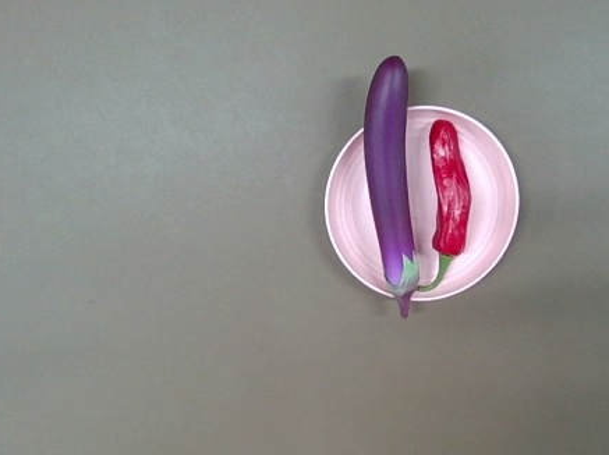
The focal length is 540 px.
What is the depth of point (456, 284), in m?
0.583
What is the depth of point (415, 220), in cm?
58.0
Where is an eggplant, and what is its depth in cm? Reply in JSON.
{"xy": [388, 174], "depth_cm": 51.4}
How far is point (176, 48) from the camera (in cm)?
54.7
